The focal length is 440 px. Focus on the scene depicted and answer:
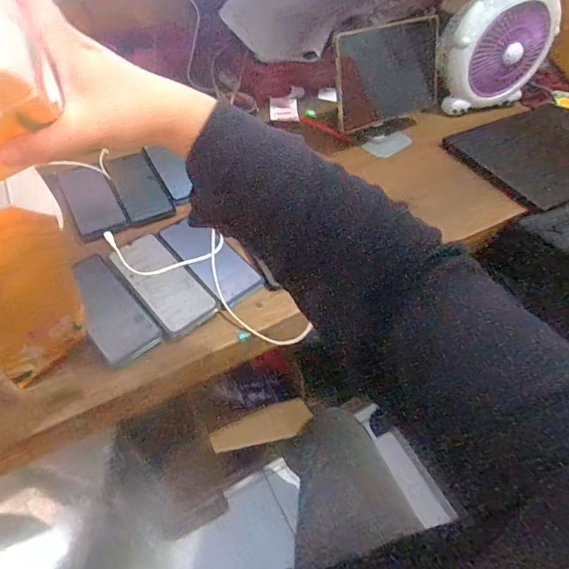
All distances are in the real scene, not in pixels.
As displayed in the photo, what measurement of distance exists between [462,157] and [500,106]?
0.736 feet

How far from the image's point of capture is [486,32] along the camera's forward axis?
806 mm

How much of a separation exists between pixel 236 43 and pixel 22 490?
897 mm

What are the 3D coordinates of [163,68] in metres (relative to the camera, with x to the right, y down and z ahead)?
(-0.256, -0.457, 0.846)

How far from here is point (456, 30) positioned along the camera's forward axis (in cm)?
81.7

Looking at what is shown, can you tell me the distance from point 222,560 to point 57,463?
48.6cm

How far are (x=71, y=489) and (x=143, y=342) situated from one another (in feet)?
1.434

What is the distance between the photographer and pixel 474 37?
0.811 m

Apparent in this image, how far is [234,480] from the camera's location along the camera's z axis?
1.125 m

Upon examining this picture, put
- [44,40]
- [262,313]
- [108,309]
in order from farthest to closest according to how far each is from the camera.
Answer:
[262,313], [108,309], [44,40]

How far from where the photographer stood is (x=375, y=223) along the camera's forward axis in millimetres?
402

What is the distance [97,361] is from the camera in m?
0.505

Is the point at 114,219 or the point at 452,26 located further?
the point at 452,26

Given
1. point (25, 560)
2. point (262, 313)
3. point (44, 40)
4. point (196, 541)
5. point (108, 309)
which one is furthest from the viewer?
point (196, 541)

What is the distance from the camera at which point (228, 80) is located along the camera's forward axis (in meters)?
0.842

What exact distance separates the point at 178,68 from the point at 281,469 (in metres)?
0.967

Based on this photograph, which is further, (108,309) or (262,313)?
(262,313)

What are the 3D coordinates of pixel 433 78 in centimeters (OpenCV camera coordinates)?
(29.7, -42.2, 88.7)

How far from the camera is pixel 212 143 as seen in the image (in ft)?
1.515

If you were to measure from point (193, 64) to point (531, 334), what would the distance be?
2.570ft

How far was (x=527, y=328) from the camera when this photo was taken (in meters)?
0.347

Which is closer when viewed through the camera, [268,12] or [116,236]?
[116,236]

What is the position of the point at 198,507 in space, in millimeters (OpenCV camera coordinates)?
(-209, 505, 1073)
